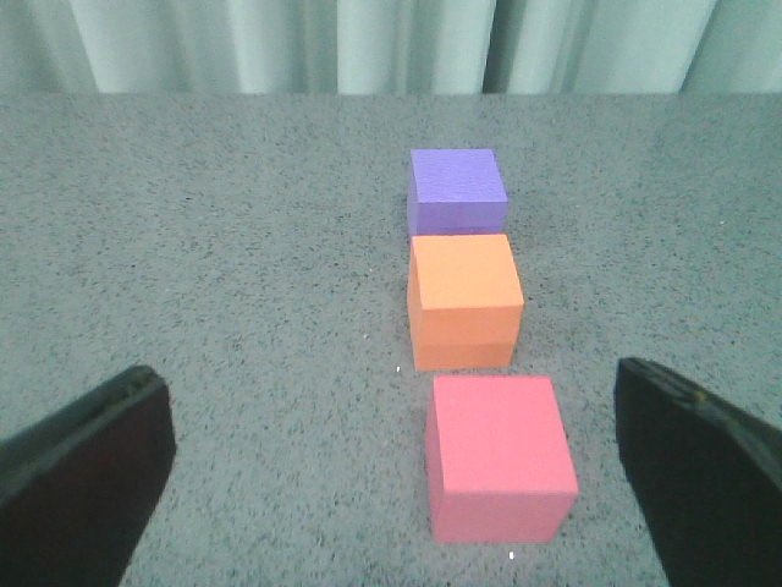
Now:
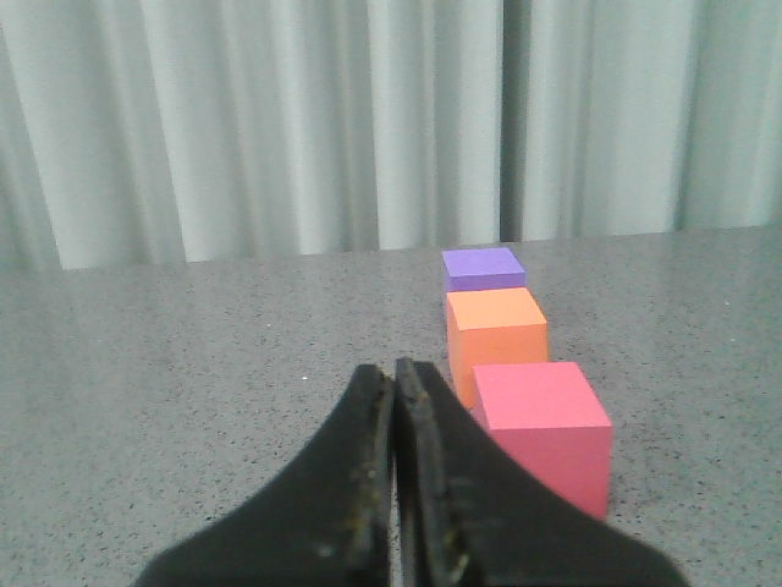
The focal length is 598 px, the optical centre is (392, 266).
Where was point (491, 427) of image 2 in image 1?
[446, 485]
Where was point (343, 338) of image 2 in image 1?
[289, 246]
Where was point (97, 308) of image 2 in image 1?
out of view
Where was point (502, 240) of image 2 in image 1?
[485, 91]
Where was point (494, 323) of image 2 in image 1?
[462, 300]
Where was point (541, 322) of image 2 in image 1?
[517, 301]
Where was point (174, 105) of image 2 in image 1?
out of view
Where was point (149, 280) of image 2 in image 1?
[52, 124]
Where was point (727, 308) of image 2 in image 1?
[720, 231]
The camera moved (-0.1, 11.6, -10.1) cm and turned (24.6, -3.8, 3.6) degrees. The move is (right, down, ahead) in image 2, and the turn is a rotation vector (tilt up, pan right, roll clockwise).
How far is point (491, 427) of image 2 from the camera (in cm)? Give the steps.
Match in image 1: (446, 485)
Lens distortion: small
With the camera's turn undone = (446, 485) rotated by (-24.6, 3.8, -3.6) degrees = (539, 856)
Parallax in y = 856 − 427 = 429 px
Pixels from centre = 856 − 266 = 590 px
Depth = (focal length × move down − pixels from centre × move ahead) ÷ parallax = (598 × 11.6 − 590 × (-10.1)) ÷ 429 = (6936.8 − (-5959)) ÷ 429 = 12895.8 ÷ 429 = 30.1 cm
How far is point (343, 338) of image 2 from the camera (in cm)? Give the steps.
Match in image 1: (289, 246)
Lens distortion: small
With the camera's turn undone = (289, 246) rotated by (-24.6, 3.8, -3.6) degrees = (331, 521)
Parallax in y = 521 − 338 = 183 px
Pixels from centre = 521 − 266 = 255 px
Depth = (focal length × move down − pixels from centre × move ahead) ÷ parallax = (598 × 11.6 − 255 × (-10.1)) ÷ 183 = (6936.8 − (-2575.5)) ÷ 183 = 9512.3 ÷ 183 = 52.0 cm
